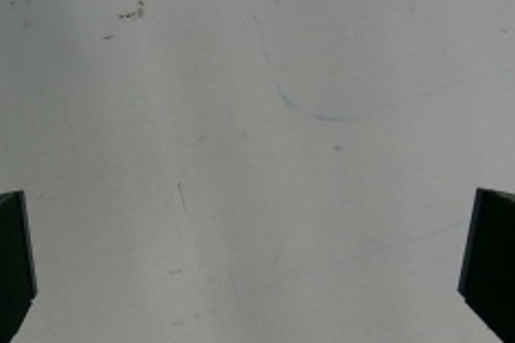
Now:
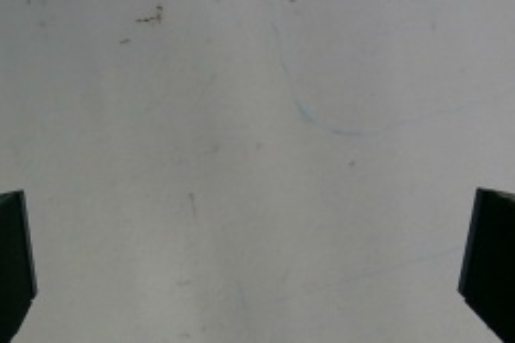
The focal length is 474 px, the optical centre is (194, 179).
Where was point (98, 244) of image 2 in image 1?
[90, 237]
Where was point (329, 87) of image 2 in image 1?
[311, 74]
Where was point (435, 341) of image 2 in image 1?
[427, 321]
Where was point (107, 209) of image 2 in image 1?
[97, 202]
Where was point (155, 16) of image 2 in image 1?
[136, 11]
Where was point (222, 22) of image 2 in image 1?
[203, 14]
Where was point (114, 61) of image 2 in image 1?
[98, 58]
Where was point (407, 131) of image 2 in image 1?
[390, 114]
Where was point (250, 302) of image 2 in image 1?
[242, 289]
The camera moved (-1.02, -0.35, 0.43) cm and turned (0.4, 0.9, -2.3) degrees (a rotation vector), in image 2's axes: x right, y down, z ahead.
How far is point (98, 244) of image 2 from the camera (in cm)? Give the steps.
In image 1: (90, 237)
Lens distortion: small
Without the rotation = (90, 237) rotated by (-0.4, -0.9, 2.3) degrees = (80, 236)
Shift in x = 80 - 98 = -18 px
Pixels from centre = 80 - 194 = -114 px
Depth = (focal length * move right - pixels from centre * move ahead) / shift = (474 * (-1.02) - (-114) * 0.43) / (-18) = (-483.48 - (-49.02)) / (-18) = -434.46 / (-18) = 24.1 cm
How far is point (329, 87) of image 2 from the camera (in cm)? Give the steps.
In image 1: (311, 74)
Lens distortion: small
Without the rotation = (311, 74) rotated by (-0.4, -0.9, 2.3) degrees = (307, 82)
Shift in x = 307 - 329 = -22 px
Pixels from centre = 307 - 194 = 113 px
Depth = (focal length * move right - pixels from centre * move ahead) / shift = (474 * (-1.02) - 113 * 0.43) / (-22) = (-483.48 - 48.59) / (-22) = -532.07 / (-22) = 24.2 cm
